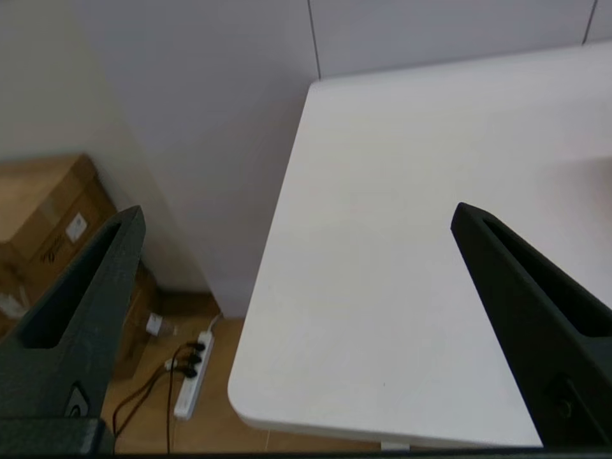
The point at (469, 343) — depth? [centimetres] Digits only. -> 32.5
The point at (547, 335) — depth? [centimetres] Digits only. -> 8.5
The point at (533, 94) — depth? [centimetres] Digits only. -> 57.4
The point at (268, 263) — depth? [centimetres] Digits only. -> 41.9
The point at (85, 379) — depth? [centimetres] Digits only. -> 7.5
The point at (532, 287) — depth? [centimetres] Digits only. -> 9.1
